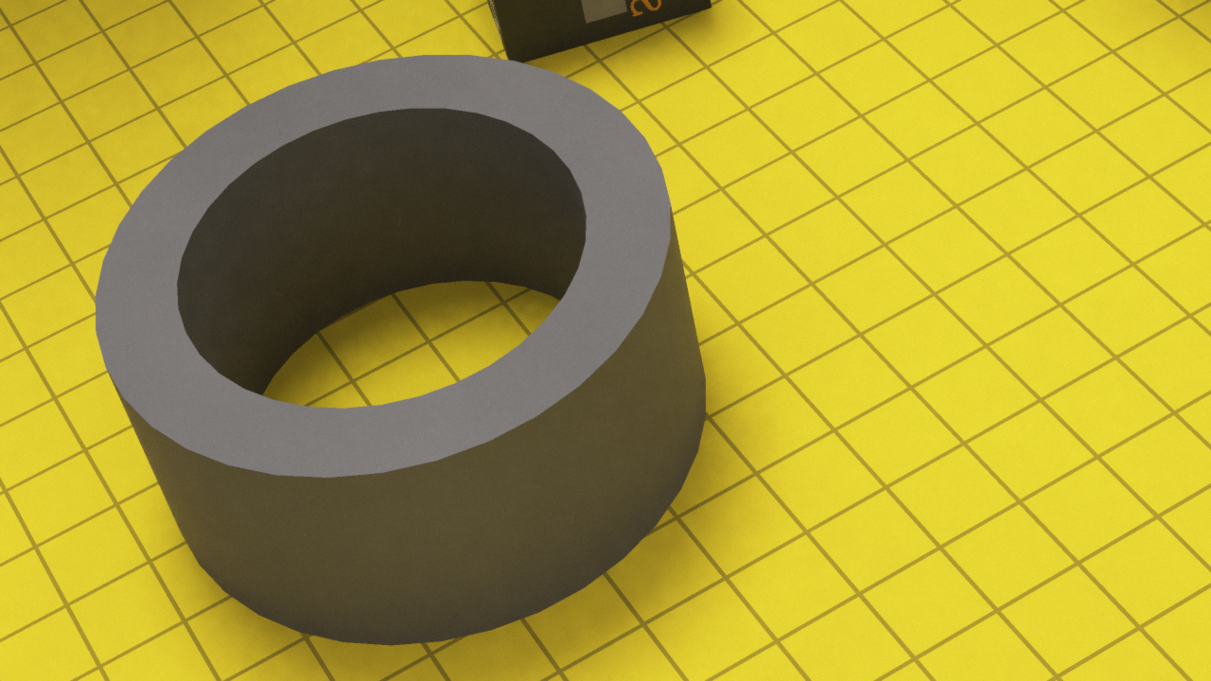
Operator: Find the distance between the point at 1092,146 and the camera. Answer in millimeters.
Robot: 519 mm
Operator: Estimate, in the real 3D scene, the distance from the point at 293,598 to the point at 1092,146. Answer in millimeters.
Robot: 188 mm
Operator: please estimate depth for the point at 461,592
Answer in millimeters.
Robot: 451 mm
